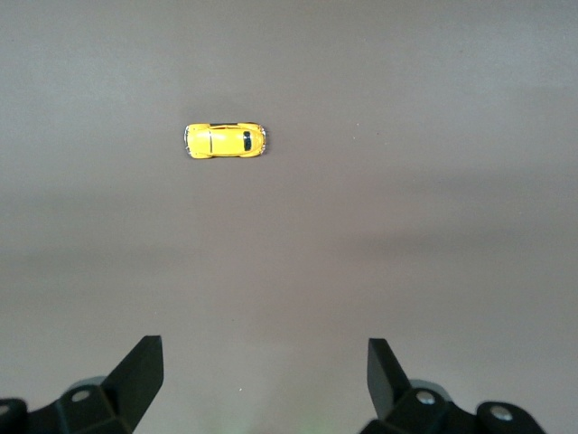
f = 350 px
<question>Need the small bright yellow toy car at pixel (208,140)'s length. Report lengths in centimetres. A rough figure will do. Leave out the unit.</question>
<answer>11</answer>
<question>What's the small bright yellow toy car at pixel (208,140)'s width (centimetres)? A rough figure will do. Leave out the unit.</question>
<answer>4</answer>
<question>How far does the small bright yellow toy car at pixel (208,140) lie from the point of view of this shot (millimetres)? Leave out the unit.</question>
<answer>472</answer>
